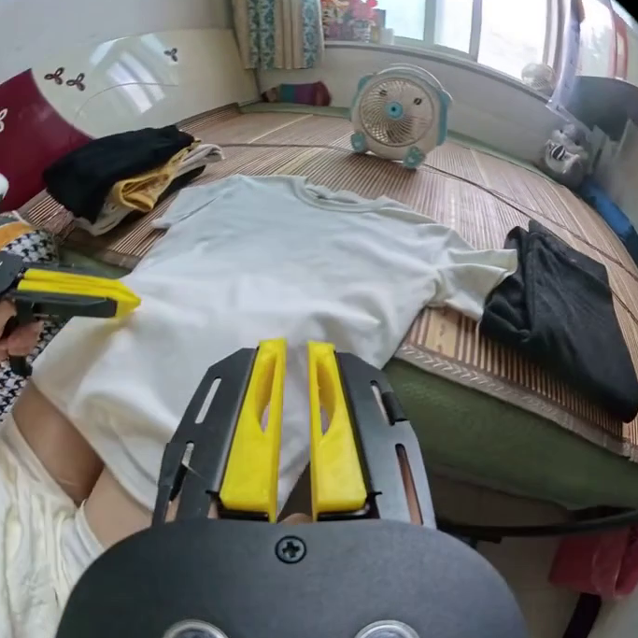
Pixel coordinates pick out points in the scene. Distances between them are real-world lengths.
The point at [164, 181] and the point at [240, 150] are 43.0 cm apart.
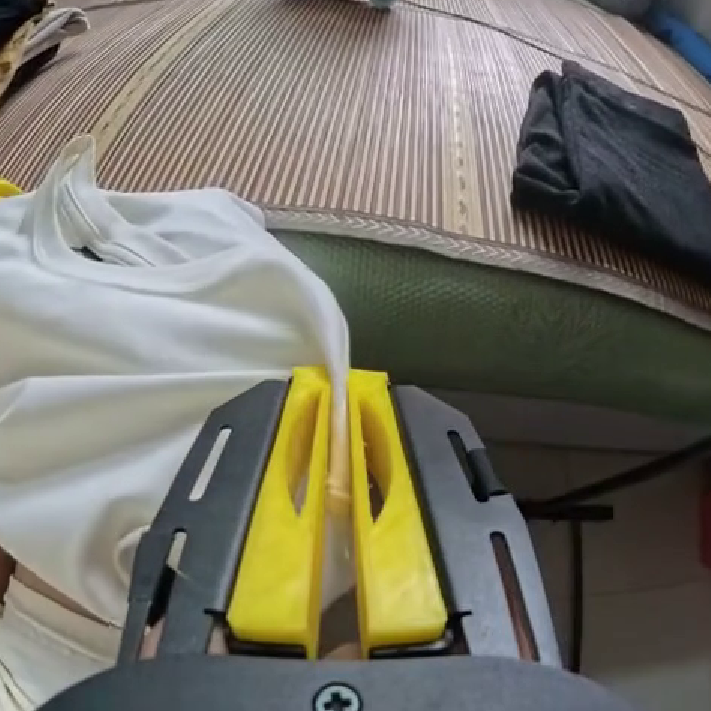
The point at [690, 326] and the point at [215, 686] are 58.0 cm apart.
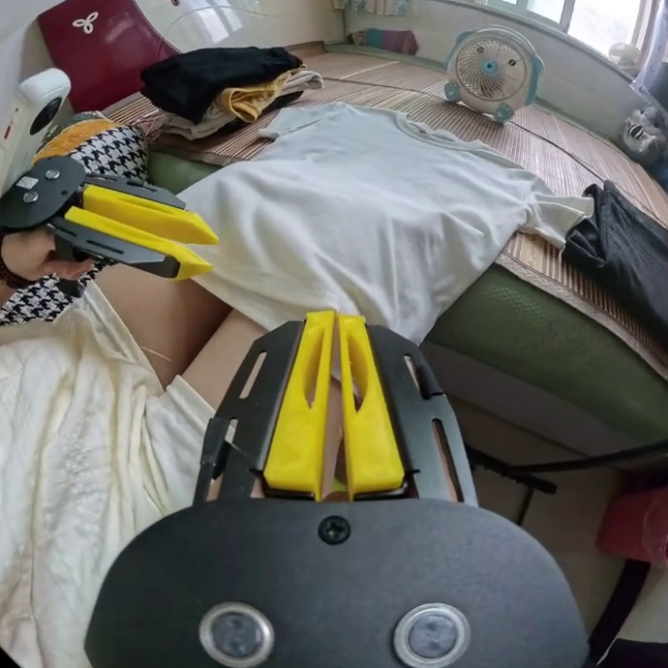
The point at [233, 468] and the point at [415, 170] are 57.9 cm apart.
